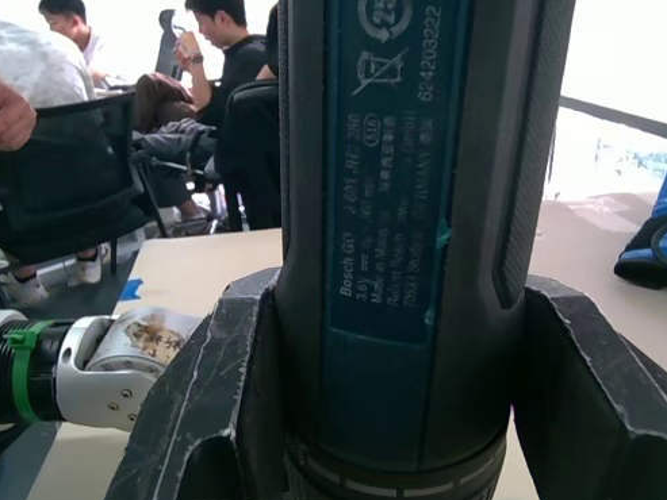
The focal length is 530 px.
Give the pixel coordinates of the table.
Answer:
(222,279)

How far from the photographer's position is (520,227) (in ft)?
0.214

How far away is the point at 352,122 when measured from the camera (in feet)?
0.199

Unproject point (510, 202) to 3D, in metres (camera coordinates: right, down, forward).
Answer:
(0.021, -0.006, 0.063)

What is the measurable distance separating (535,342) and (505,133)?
0.032 metres

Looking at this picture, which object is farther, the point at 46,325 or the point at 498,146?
the point at 46,325

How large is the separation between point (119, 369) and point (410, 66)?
261 mm

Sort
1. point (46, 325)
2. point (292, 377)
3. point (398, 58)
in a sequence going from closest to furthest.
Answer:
point (398, 58), point (292, 377), point (46, 325)

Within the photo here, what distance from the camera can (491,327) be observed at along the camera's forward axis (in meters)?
0.070

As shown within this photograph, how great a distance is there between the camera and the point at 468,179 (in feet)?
0.197

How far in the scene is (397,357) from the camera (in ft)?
0.229

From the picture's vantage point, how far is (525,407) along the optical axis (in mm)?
78

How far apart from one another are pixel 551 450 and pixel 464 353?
0.018 m

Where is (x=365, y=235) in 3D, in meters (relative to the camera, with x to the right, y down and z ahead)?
(0.004, -0.002, 0.065)

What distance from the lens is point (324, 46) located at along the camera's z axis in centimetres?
5.9

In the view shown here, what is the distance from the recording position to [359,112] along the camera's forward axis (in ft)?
0.197

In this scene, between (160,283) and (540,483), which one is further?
(160,283)

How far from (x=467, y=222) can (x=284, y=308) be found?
0.028 metres
